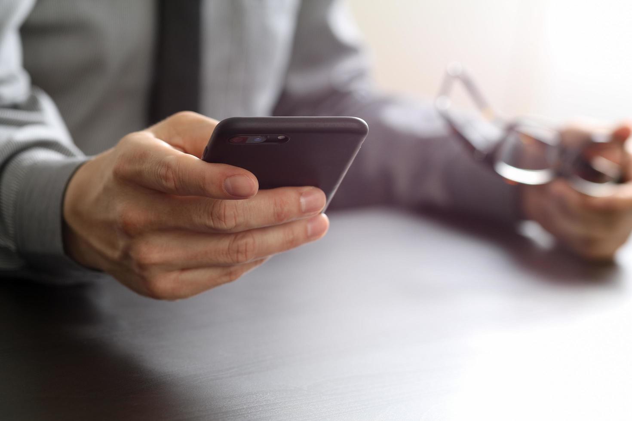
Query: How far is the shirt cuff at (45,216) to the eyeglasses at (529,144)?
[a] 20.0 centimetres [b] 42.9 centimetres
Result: b
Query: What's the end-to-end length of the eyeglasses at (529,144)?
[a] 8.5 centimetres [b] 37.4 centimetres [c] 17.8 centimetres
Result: c
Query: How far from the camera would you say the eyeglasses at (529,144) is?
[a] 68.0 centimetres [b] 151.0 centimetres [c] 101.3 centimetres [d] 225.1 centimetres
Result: a
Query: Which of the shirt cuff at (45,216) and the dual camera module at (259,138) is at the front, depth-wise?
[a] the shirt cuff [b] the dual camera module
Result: b
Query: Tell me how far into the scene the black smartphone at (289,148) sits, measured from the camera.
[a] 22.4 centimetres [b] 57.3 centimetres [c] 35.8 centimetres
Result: c
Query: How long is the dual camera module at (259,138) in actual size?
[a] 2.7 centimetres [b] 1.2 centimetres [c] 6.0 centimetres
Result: a
